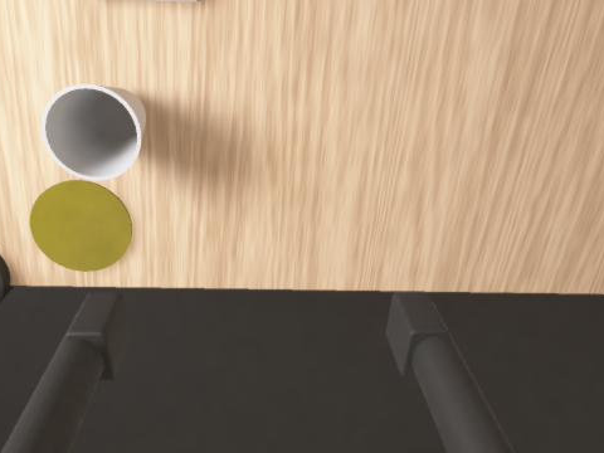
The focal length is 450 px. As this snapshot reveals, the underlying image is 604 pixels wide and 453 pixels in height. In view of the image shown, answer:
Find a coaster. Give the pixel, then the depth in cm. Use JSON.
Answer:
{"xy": [81, 225], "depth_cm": 44.3}

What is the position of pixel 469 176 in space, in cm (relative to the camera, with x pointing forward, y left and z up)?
(50.2, -18.1, 5.4)

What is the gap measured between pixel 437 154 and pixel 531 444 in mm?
1911

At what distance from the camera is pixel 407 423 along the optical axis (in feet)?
5.789

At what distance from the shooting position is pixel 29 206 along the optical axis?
430 millimetres

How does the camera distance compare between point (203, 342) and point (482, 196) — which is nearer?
point (482, 196)

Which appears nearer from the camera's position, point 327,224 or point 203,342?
point 327,224

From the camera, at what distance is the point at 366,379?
5.409 feet

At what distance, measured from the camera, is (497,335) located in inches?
65.73

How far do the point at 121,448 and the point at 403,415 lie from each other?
1059 millimetres

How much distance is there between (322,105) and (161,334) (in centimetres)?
119.8

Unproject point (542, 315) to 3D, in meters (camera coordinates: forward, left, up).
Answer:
(1.668, -0.854, -0.316)

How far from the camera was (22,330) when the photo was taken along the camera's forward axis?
134.6 centimetres

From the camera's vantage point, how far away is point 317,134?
45.5 cm

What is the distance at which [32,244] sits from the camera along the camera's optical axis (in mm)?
445

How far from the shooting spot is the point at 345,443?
5.752 feet

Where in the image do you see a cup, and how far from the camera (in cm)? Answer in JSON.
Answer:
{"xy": [93, 130], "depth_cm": 40.0}

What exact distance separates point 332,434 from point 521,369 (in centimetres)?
75.2
